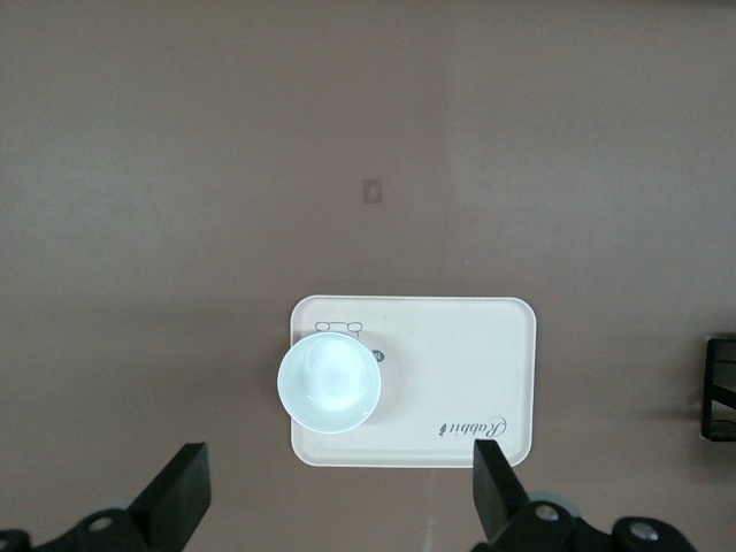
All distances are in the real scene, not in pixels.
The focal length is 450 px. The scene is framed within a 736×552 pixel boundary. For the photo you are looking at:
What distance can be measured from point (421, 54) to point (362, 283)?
287mm

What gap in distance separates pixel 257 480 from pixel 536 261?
45.6cm

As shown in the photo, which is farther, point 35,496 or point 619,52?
point 35,496

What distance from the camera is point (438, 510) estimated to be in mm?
580

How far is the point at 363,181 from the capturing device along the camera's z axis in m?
0.550

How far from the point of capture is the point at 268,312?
563 mm

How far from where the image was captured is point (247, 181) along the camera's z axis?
1.807 ft

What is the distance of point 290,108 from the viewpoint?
54.3cm

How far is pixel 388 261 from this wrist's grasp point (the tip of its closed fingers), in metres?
0.404

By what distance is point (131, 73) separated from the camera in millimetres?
541

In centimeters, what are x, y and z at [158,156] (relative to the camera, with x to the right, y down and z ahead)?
(-26.5, -15.4, 54.9)

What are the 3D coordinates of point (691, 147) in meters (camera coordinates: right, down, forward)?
(0.394, -0.164, 0.544)

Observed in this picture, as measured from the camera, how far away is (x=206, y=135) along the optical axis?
547 millimetres

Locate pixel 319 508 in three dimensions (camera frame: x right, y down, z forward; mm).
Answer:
(-69, 299, 581)

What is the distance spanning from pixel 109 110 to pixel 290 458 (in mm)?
492

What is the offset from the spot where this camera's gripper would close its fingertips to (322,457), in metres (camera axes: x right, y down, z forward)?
(-0.053, 0.166, 0.411)

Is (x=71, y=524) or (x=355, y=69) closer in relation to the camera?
(x=355, y=69)

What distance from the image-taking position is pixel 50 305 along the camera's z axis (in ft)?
1.852

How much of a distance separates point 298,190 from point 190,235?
0.147 m

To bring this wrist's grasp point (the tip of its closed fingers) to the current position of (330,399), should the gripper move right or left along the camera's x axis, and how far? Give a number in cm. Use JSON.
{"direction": "left", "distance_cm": 4.1}

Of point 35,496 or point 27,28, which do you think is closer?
point 27,28

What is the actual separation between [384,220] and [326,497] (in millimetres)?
367

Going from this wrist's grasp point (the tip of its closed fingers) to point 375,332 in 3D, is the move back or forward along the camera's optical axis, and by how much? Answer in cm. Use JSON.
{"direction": "forward", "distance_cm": 39.8}

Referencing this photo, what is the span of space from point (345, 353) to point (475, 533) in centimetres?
29.8

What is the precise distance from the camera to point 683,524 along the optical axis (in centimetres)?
57.9
